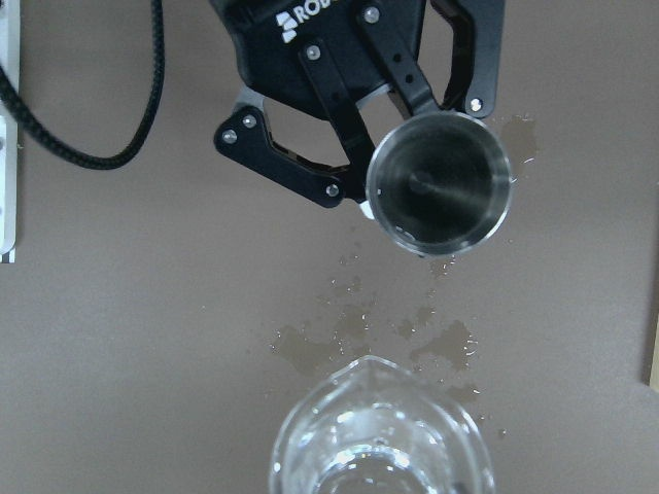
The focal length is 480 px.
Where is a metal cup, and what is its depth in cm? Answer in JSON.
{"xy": [438, 180], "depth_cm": 18.4}
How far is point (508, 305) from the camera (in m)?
0.413
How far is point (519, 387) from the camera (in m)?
0.418
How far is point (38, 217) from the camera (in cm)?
43.1
